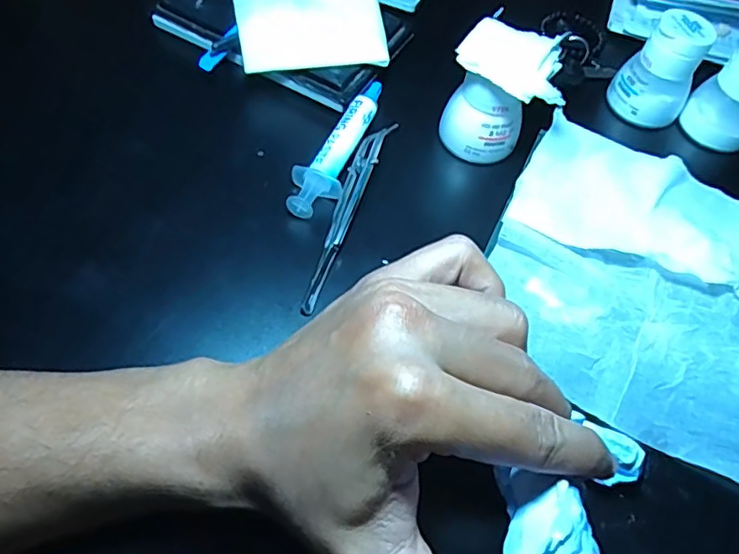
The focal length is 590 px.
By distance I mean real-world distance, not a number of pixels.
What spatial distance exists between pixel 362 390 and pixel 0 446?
0.407 ft

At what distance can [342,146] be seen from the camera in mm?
348

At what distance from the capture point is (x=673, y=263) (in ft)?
1.03

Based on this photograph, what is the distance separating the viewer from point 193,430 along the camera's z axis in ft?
0.66

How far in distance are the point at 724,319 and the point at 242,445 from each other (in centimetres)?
25.7

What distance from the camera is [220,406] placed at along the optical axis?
206 mm

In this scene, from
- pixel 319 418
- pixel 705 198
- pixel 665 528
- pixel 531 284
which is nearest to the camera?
pixel 319 418

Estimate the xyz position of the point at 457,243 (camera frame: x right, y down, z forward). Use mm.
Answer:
(34, -13, 227)

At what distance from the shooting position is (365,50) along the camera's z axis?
1.239 feet

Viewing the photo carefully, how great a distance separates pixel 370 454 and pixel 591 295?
0.19 meters

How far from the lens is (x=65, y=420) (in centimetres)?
19.9

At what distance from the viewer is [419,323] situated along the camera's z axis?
182 mm

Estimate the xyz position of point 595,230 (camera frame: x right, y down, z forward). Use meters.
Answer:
(0.125, -0.026, 0.325)

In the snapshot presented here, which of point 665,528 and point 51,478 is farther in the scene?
point 665,528

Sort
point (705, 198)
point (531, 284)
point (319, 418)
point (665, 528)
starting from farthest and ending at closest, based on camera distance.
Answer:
point (705, 198) → point (531, 284) → point (665, 528) → point (319, 418)

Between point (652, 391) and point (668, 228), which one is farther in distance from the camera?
point (668, 228)

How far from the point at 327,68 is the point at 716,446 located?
30.2cm

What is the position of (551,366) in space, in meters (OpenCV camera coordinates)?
(0.090, 0.044, 0.292)

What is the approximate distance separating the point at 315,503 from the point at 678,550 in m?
0.18

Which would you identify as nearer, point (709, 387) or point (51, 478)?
point (51, 478)

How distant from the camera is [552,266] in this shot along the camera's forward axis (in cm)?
31.5

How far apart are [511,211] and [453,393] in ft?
0.59

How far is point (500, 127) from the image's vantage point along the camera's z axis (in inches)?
13.91
